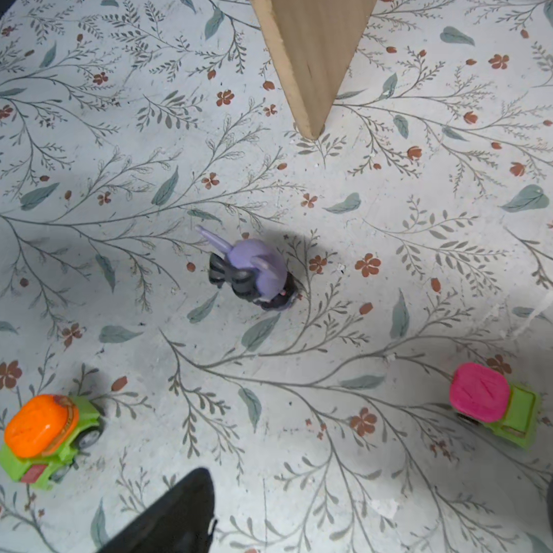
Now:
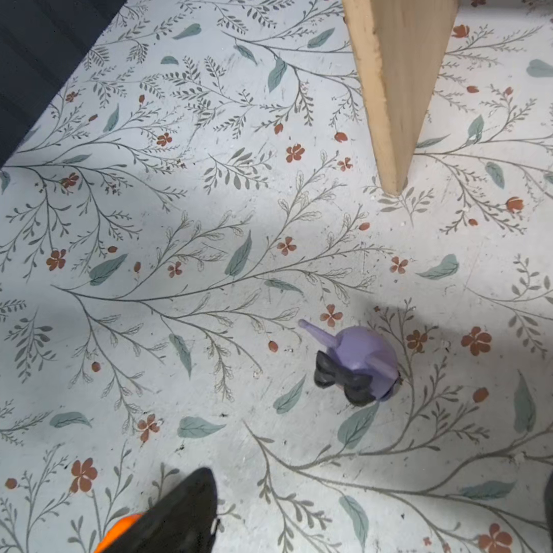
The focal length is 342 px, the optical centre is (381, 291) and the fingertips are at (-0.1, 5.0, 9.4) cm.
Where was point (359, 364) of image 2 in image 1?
[246, 264]
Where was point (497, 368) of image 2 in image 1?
[382, 287]
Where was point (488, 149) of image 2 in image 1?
[398, 104]
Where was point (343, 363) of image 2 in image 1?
[231, 263]
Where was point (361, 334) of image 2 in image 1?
[255, 243]
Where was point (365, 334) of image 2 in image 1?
[259, 243]
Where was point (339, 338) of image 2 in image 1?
[234, 246]
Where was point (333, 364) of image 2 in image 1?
[224, 263]
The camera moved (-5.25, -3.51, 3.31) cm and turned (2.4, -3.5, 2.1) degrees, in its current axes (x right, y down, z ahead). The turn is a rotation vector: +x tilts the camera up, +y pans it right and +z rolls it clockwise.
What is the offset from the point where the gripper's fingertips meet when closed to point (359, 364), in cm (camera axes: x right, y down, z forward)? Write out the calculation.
In image 1: (246, 264)
Lens distortion: small
Corrected for the turn = (246, 264) rotated by (-2.4, 3.5, -2.1) degrees = (269, 283)
Disparity in x = 269 − 359 = -90 px
Pixels from centre = 269 − 381 = -112 px
Depth = (focal length × move right − pixels from centre × move ahead) / disparity = (342 × (-5.25) − (-112) × 3.31) / (-90) = (-1795.5 − (-370.72)) / (-90) = -1424.78 / (-90) = 15.8 cm
Right of the camera ≈ -1.0 cm
Down from the camera ≈ 3.2 cm
From the fingertips = (right, down, depth) − fingertips = (-1.0, 3.2, 15.8) − (-0.1, 5.0, 9.4) = (-0.9, -1.8, 6.4) cm
If I closed now, would that point be between the fingertips? no
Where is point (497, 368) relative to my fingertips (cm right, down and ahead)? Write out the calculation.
In image 1: (382, 287)
Lens distortion: small
Corrected for the turn = (382, 287) rotated by (-2.4, 3.5, -2.1) degrees = (403, 301)
Disparity in x = 403 − 497 = -94 px
Pixels from centre = 403 − 381 = 22 px
Depth = (focal length × move right − pixels from centre × move ahead) / disparity = (342 × (-5.25) − 22 × 3.31) / (-94) = (-1795.5 − 72.82) / (-94) = -1868.32 / (-94) = 19.9 cm
Right of the camera ≈ 6.8 cm
Down from the camera ≈ 4.2 cm
From the fingertips = (right, down, depth) − fingertips = (6.8, 4.2, 19.9) − (-0.1, 5.0, 9.4) = (6.9, -0.8, 10.5) cm
If I closed now, would that point be between the fingertips? no
